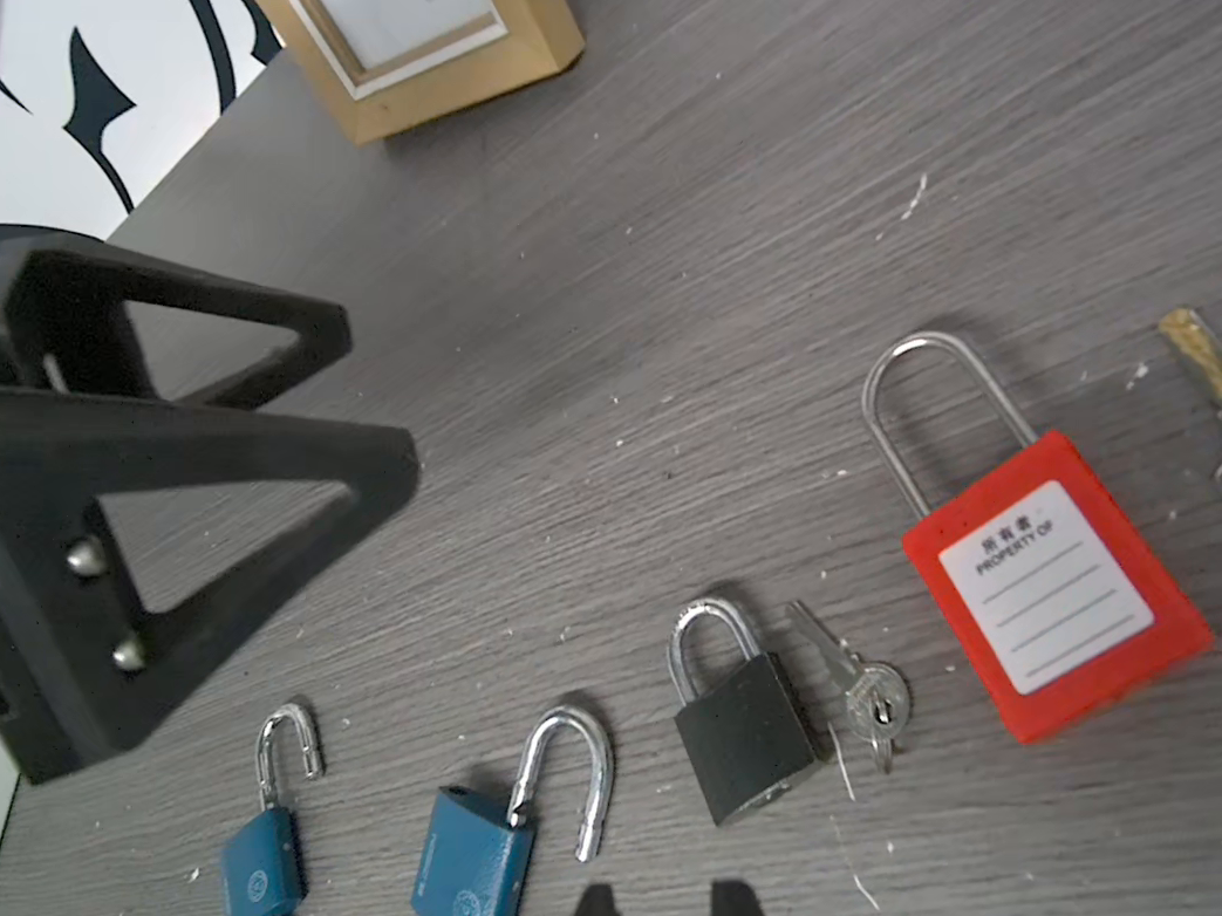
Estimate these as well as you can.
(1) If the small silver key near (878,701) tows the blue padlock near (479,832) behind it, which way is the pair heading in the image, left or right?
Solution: Right.
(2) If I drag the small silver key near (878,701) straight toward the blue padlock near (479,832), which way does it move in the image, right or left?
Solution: Left.
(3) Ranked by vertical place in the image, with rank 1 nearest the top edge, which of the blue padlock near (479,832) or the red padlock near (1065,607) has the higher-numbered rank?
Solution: The blue padlock.
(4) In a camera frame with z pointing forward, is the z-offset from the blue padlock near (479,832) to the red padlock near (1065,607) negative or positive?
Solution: Negative.
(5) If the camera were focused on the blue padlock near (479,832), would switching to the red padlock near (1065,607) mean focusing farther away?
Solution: No.
